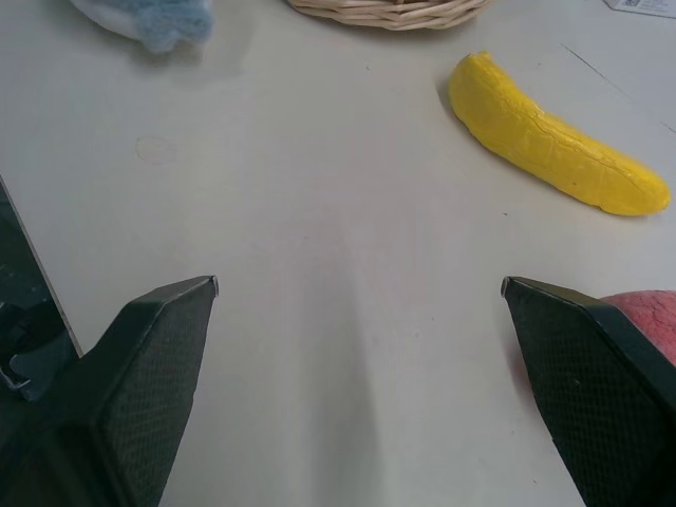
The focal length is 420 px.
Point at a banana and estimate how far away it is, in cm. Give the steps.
Location: (499, 113)
Opposite edges: (452, 75), (646, 214)
Span in the image = √((646 - 452)² + (214 - 75)²) = 239 px
True span ≈ 14.4 cm
Distance from the camera = focal length · true span / span in the image = 420 · 14.4 / 239 = 25.3 cm
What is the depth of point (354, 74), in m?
0.277
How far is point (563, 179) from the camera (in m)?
0.244
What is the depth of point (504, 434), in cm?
16.7
